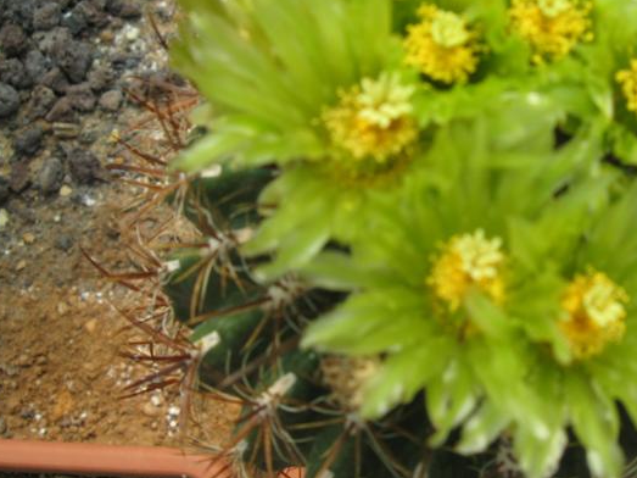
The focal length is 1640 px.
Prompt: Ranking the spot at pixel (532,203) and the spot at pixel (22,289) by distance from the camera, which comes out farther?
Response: the spot at pixel (22,289)

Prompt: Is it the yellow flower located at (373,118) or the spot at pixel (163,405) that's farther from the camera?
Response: the spot at pixel (163,405)

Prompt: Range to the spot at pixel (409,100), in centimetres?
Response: 25.9 cm

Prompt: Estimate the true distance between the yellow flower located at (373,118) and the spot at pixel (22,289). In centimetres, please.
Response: 19.7 cm

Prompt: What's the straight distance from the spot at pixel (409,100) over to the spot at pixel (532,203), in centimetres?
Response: 2.6 cm

